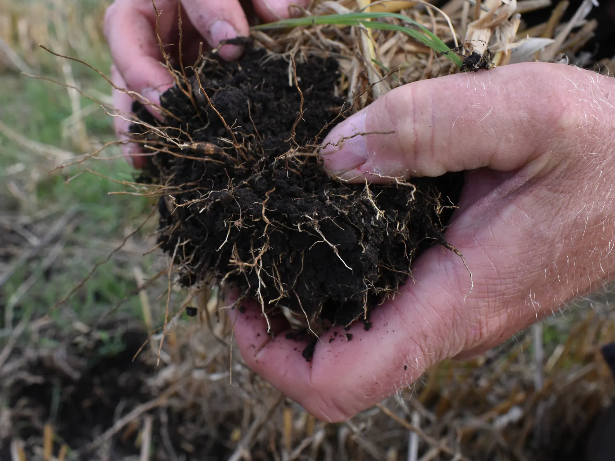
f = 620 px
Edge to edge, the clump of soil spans 10.5 centimeters.
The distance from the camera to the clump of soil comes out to 20.9 centimeters.
